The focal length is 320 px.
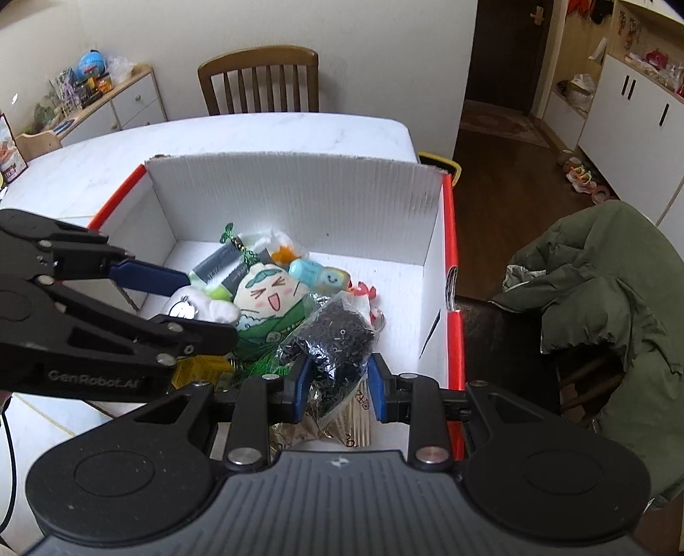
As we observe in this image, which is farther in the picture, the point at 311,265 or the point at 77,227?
the point at 311,265

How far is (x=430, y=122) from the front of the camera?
1142mm

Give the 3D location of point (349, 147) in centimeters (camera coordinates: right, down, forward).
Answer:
(1.5, -20.1, 43.9)

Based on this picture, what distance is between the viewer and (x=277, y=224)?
29.3cm

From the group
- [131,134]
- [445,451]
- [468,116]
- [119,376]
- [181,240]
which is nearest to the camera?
[445,451]

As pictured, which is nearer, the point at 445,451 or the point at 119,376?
the point at 445,451

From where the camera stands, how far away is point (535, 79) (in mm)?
1982

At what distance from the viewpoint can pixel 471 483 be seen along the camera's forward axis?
4.6 centimetres

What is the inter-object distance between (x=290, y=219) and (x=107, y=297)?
0.18 m

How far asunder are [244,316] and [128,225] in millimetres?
152

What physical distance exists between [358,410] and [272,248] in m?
0.14

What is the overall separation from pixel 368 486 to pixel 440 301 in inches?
5.92

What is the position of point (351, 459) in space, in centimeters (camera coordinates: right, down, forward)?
(0.2, 3.4, 5.6)

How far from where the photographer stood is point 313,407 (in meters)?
0.14

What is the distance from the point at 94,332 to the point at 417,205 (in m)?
0.23

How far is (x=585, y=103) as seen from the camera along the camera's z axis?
150.5cm

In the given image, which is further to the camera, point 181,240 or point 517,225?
point 517,225

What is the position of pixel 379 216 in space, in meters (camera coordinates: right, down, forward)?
(0.034, -0.058, 0.264)

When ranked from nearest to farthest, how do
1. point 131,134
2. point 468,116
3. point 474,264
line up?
point 131,134
point 474,264
point 468,116

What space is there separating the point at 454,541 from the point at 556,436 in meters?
0.04

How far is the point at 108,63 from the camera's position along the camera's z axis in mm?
838

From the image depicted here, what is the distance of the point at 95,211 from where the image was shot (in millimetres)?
389

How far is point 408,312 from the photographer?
10.68 inches
